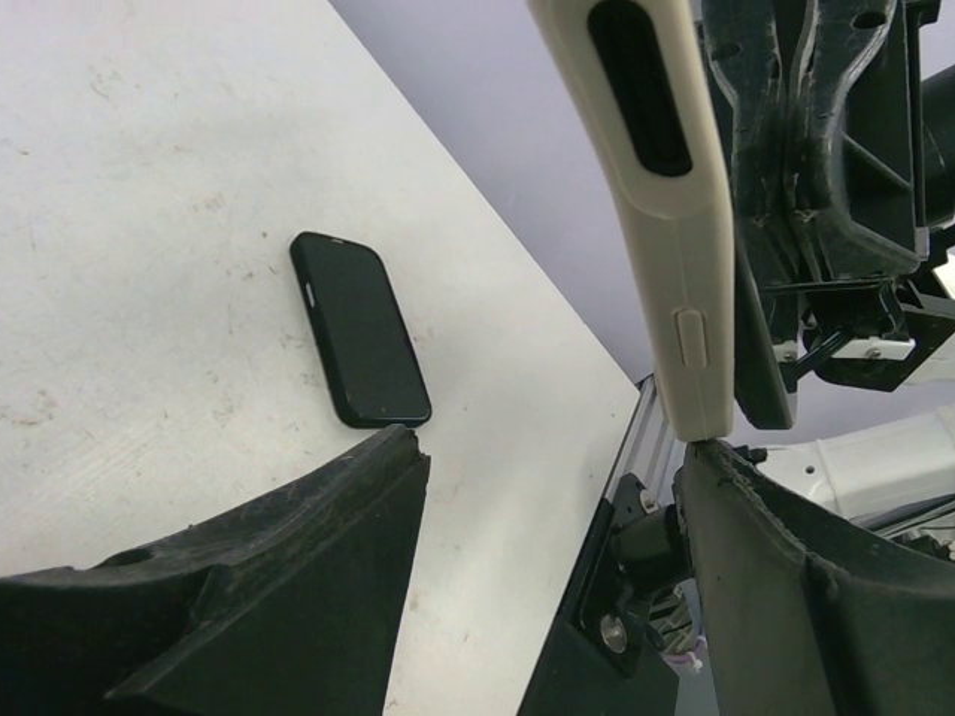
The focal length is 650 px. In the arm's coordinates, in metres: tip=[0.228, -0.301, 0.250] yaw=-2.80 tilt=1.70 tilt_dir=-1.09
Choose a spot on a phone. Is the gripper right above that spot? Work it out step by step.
Phone: at (375, 381)
Where the gripper would land: (115, 713)
Offset right in the image ≈ 0.045 m
Offset up in the image ≈ 0.222 m
Image right, in the arm's axes = (cos(yaw), sin(yaw)) = (cos(-2.80), sin(-2.80)) = (-0.942, -0.335)
Image up, in the arm's axes = (-sin(yaw), cos(yaw)) = (0.335, -0.942)
Move = offset right · image right + offset up · image up = 0.045 · (-0.942, -0.335) + 0.222 · (0.335, -0.942) = (0.032, -0.224) m
Target = tip + move = (0.228, -0.301) + (0.032, -0.224) = (0.260, -0.525) m
Distance to move = √(0.032² + (-0.224)²) = 0.226 m
Lined up (within 0.02 m)? 0.226 ≥ 0.02, so no
